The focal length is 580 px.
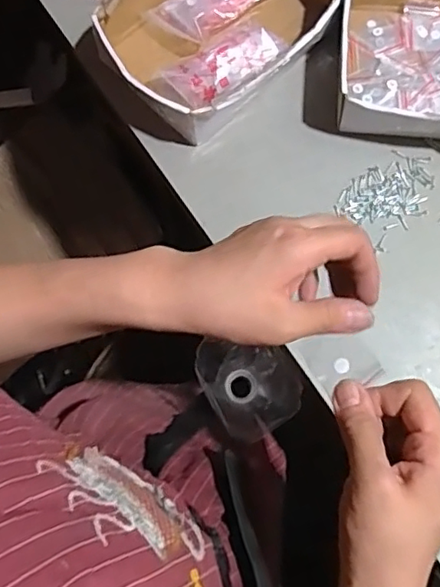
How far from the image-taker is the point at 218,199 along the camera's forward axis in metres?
0.559

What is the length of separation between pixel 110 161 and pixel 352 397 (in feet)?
2.684

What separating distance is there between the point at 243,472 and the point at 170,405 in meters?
0.145

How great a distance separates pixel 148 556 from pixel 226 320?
0.404 ft

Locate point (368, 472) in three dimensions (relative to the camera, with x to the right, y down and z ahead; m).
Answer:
(0.081, 0.094, 0.326)

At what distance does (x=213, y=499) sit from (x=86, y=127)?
787 millimetres

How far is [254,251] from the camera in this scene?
0.349 m

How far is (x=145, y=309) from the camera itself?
0.358 m

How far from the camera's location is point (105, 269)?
0.380m

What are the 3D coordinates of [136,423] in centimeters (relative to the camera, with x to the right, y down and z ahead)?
(-6.9, 10.7, 52.9)

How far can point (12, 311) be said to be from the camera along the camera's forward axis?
0.382 metres

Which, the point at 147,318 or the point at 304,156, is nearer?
the point at 147,318

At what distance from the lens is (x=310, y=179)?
1.787 ft

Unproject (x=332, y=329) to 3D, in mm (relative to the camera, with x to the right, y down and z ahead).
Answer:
(71, 21, 368)

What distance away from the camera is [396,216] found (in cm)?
53.1

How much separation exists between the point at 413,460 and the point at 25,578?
0.206 metres

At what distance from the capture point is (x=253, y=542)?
1.384 feet

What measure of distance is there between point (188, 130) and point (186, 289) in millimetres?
227

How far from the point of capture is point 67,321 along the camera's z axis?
0.381 meters
